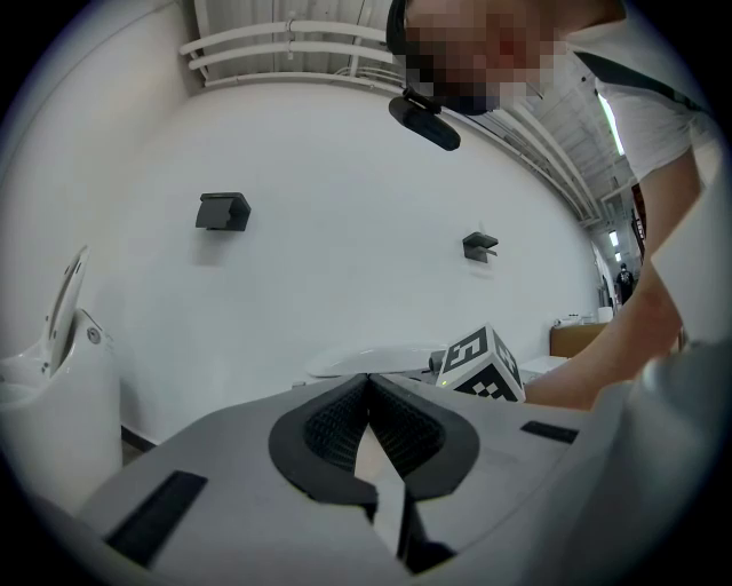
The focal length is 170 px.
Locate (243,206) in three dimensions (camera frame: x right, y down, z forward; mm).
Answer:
(-486, -337, 555)

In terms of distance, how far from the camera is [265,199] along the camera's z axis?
639mm

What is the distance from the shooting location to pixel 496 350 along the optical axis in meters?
0.132

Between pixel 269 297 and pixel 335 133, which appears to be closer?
pixel 269 297

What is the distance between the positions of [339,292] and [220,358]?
1.691 ft

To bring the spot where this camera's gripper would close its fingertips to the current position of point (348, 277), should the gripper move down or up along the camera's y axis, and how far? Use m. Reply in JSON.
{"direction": "up", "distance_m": 0.109}

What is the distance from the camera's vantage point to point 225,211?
0.485 meters

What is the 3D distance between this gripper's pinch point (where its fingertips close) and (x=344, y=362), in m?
0.538

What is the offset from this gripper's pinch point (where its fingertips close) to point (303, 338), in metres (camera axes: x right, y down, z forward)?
(-0.231, 0.112, 0.474)

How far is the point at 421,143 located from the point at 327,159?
738mm

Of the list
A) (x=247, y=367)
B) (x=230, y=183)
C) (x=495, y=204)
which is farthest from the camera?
(x=495, y=204)

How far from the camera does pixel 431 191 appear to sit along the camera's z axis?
87.5cm

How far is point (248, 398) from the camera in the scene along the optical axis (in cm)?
49.5

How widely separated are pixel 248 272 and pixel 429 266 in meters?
0.761

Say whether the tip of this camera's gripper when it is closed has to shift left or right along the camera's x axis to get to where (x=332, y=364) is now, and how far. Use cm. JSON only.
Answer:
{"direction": "left", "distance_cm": 13.0}

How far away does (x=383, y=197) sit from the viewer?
2.557 ft

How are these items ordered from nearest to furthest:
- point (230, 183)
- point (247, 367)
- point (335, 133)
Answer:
point (247, 367) → point (230, 183) → point (335, 133)

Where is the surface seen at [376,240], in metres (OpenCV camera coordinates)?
(0.046, -0.220, 0.723)

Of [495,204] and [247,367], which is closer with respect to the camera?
[247,367]

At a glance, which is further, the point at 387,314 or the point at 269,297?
the point at 387,314

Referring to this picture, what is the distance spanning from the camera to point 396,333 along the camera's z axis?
0.668 m

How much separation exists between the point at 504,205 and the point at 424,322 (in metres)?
1.272

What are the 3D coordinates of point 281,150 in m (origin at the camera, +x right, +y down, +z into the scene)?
(-0.443, -0.746, 0.703)

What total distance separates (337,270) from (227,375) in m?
0.580

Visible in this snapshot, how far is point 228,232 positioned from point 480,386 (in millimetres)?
870

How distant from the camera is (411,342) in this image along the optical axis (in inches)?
26.51

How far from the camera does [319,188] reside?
708 mm
